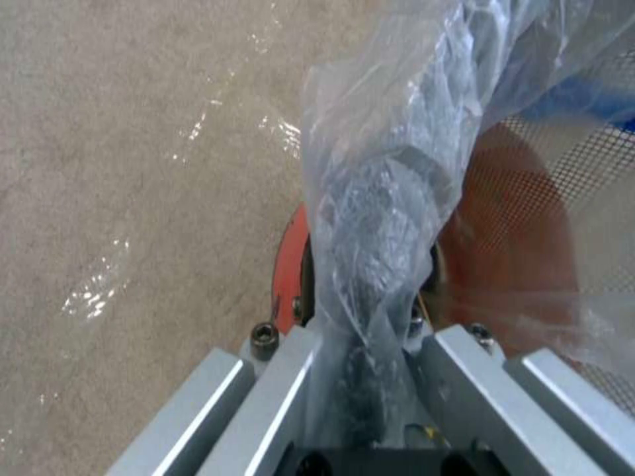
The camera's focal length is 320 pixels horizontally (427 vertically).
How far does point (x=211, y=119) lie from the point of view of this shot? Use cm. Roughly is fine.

47 centimetres

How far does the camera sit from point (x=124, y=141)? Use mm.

424 millimetres

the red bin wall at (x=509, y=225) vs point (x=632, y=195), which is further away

The red bin wall at (x=509, y=225)

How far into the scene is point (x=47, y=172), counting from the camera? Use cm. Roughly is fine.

39 centimetres

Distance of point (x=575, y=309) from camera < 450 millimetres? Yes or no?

Yes

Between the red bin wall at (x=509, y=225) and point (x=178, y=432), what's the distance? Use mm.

220 millimetres

